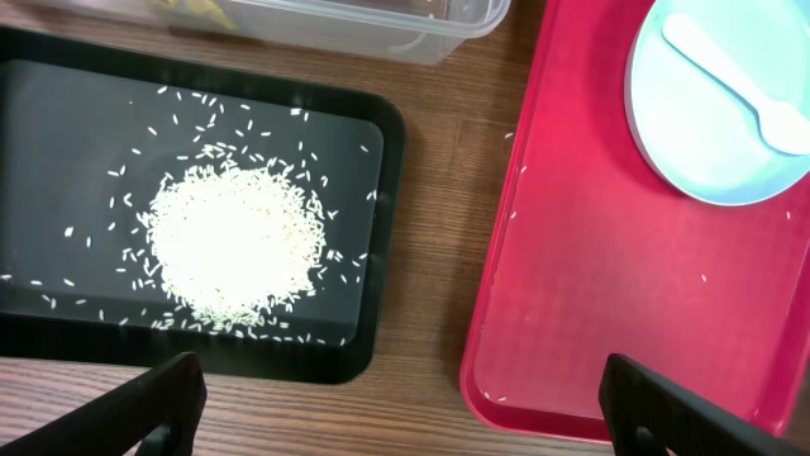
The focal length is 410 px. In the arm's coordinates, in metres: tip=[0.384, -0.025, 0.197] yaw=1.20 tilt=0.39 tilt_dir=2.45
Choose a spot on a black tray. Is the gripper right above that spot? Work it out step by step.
Black tray: pixel (52, 335)
Spot straight below the gripper: (367, 252)
Gap right in the picture ≈ -0.209 m
Gap up in the picture ≈ -0.054 m
Picture right, in the arm's axes = (cos(yaw), sin(yaw)) = (cos(1.20), sin(1.20)) = (0.362, 0.932)
Picture up, in the arm's axes = (-sin(yaw), cos(yaw)) = (-0.932, 0.362)
Move = gap right · picture right + gap up · picture up = -0.209 · (0.362, 0.932) + (-0.054) · (-0.932, 0.362) = (-0.025, -0.214) m
New position = tip + move = (0.384, -0.025) + (-0.025, -0.214) = (0.359, -0.239) m
Distance to move = √((-0.025)² + (-0.214)²) = 0.215 m
Lined up (within 0.02 m)? 0.215 ≥ 0.02, so no
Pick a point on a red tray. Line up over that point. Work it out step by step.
Red tray: pixel (634, 271)
Spot straight below the gripper: (367, 252)
Gap right in the picture ≈ 0.215 m
Gap up in the picture ≈ -0.017 m
Picture right, in the arm's axes = (cos(yaw), sin(yaw)) = (cos(1.20), sin(1.20)) = (0.362, 0.932)
Picture up, in the arm's axes = (-sin(yaw), cos(yaw)) = (-0.932, 0.362)
Move = gap right · picture right + gap up · picture up = 0.215 · (0.362, 0.932) + (-0.017) · (-0.932, 0.362) = (0.094, 0.194) m
New position = tip + move = (0.384, -0.025) + (0.094, 0.194) = (0.478, 0.169) m
Distance to move = √(0.094² + 0.194²) = 0.216 m
Lined up before moving (within 0.02 m)? 0.216 ≥ 0.02, so no
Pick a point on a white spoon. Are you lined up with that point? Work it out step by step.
White spoon: pixel (782, 122)
Spot straight below the gripper: (367, 252)
Gap right in the picture ≈ 0.327 m
Gap up in the picture ≈ 0.103 m
Picture right, in the arm's axes = (cos(yaw), sin(yaw)) = (cos(1.20), sin(1.20)) = (0.362, 0.932)
Picture up, in the arm's axes = (-sin(yaw), cos(yaw)) = (-0.932, 0.362)
Move = gap right · picture right + gap up · picture up = 0.327 · (0.362, 0.932) + 0.103 · (-0.932, 0.362) = (0.022, 0.342) m
New position = tip + move = (0.384, -0.025) + (0.022, 0.342) = (0.406, 0.317) m
Distance to move = √(0.022² + 0.342²) = 0.343 m
Lined up (within 0.02 m)? 0.343 ≥ 0.02, so no
